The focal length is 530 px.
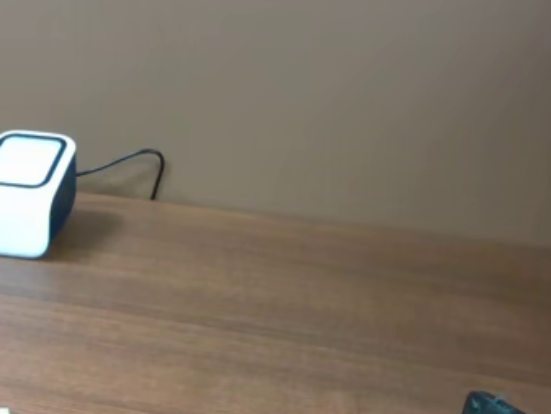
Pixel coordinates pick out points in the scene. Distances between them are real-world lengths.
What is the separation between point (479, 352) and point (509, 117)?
270 mm

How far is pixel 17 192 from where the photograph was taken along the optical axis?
46.0 cm

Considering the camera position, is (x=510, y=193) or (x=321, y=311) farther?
(x=510, y=193)

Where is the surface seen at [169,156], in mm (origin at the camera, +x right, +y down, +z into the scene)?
(-126, -60, 616)

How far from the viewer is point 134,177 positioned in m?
0.628

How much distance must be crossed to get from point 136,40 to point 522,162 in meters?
0.439

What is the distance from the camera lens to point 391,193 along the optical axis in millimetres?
631

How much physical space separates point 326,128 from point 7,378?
0.410m

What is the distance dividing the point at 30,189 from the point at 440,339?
1.251 feet

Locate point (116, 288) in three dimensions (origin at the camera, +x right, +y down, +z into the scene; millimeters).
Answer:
(-139, 71, 449)

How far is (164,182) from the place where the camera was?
630 millimetres

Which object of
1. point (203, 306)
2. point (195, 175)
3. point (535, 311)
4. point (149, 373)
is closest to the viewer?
point (149, 373)

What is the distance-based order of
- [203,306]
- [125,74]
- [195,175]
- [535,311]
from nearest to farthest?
[203,306], [535,311], [125,74], [195,175]

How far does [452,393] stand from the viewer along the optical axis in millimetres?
394

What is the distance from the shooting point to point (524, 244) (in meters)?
0.654

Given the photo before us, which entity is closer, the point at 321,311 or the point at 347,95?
the point at 321,311

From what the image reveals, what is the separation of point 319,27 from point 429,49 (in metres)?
0.113

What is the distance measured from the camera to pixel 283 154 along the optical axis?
2.016ft

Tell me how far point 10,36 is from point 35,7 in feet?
0.150

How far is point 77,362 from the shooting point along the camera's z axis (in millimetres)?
358

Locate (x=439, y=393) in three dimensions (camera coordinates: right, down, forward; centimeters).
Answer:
(11.5, 13.3, 39.1)

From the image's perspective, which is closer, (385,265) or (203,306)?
(203,306)

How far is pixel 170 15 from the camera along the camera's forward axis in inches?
21.82
